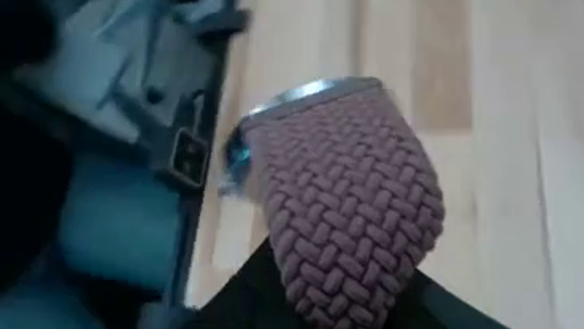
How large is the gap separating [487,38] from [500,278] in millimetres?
191

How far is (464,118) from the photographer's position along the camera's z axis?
1.314ft

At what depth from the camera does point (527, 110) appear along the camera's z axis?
384mm

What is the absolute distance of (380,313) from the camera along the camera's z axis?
0.230 ft

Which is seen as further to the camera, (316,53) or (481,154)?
(316,53)

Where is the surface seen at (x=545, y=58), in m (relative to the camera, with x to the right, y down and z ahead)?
(0.190, -0.080, 0.394)

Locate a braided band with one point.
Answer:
[346,239]

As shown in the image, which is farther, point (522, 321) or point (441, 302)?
point (522, 321)

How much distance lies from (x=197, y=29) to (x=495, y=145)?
0.326 m

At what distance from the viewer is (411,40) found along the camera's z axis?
446 millimetres

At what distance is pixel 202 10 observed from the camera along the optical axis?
56.0cm

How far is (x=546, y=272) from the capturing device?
337 millimetres

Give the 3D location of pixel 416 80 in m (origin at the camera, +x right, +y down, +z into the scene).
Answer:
(0.102, -0.070, 0.429)

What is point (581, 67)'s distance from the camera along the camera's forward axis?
381 mm

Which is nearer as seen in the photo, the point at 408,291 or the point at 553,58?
the point at 408,291

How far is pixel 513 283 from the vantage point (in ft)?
1.122

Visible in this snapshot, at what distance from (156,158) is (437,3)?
0.277 meters
